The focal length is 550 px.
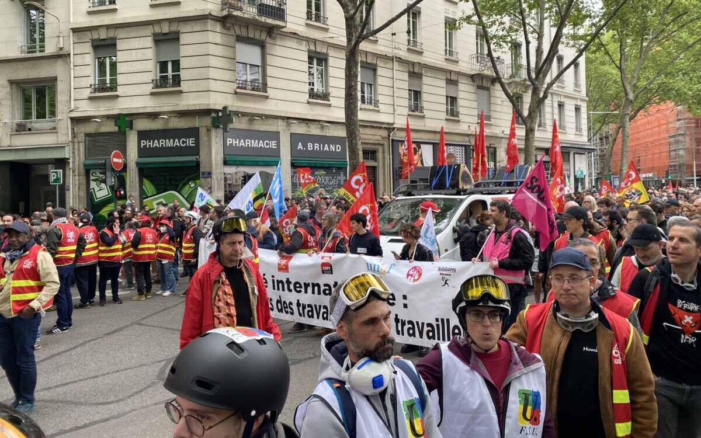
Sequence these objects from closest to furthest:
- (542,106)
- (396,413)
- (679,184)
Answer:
(396,413), (542,106), (679,184)

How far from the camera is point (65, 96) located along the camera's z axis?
22125 mm

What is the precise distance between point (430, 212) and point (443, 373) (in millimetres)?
5693

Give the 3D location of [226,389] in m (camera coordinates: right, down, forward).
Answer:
(-0.37, 0.51, 1.66)

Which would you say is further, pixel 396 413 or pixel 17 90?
pixel 17 90

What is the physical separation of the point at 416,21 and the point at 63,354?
24.9 m

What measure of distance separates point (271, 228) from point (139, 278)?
3033mm

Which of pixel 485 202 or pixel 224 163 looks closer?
pixel 485 202

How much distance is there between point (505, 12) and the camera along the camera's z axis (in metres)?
21.4

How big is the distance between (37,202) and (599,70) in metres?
43.8

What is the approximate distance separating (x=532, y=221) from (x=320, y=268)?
3.00 metres

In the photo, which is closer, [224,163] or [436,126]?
[224,163]

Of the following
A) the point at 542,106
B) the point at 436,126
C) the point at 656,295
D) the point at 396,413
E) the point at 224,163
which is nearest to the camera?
the point at 396,413

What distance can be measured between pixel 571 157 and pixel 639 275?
40.2 m

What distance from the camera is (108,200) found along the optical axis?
21.9m

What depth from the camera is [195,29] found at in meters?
20.5

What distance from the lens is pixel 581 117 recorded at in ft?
138

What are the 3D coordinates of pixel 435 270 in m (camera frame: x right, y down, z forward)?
(1.02, 0.62, 6.62)

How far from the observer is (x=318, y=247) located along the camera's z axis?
9445 mm

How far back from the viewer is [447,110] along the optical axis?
30.0 m

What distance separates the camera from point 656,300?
3607mm

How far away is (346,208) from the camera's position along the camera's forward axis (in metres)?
11.6

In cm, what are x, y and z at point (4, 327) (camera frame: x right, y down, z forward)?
(-348, 109, 554)
